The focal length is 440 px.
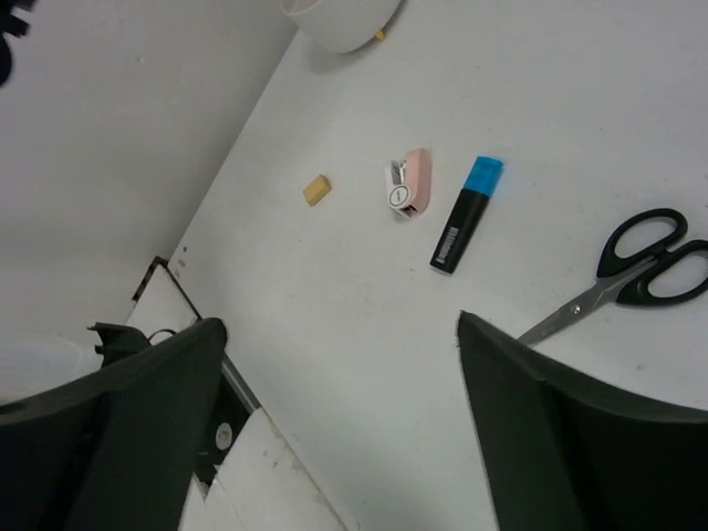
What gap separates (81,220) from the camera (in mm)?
682

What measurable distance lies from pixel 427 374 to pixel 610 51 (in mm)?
301

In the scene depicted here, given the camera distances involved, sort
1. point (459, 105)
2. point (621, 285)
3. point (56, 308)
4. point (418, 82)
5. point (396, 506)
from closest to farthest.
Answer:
point (621, 285) → point (396, 506) → point (459, 105) → point (418, 82) → point (56, 308)

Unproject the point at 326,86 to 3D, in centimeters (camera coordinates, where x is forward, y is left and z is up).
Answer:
(59.7, 4.0, 24.9)

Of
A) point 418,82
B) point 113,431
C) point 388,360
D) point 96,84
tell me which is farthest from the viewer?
point 96,84

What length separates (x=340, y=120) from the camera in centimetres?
55.4

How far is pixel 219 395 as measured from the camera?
0.527 metres

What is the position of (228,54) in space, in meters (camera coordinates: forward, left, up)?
(0.698, 0.205, 0.344)

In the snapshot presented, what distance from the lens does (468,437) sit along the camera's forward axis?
0.324m

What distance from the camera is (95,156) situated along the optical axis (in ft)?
2.148

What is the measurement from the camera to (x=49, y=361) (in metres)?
0.407

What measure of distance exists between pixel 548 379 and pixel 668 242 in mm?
250

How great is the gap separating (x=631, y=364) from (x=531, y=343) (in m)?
0.063

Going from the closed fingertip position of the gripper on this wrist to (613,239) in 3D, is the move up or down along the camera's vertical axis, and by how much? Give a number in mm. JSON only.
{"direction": "up", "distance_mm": 39}

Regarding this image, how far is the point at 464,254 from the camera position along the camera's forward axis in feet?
1.233

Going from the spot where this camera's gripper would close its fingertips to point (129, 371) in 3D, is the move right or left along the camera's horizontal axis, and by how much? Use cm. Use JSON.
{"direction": "left", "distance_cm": 4.5}

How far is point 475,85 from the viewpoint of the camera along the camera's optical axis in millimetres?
428

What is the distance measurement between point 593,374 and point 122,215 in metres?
0.706

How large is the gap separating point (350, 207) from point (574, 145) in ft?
0.767

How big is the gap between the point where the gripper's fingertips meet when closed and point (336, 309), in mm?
305

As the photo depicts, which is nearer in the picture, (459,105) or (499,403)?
(499,403)

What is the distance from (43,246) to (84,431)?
73.9cm

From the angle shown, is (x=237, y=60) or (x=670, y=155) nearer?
(x=670, y=155)

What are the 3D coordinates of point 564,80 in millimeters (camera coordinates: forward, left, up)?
(366, -177, 159)

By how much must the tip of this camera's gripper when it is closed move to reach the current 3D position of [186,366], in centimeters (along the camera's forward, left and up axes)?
(-3.3, 4.0, -0.7)

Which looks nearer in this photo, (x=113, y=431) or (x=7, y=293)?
(x=113, y=431)

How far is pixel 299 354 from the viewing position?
0.469 m
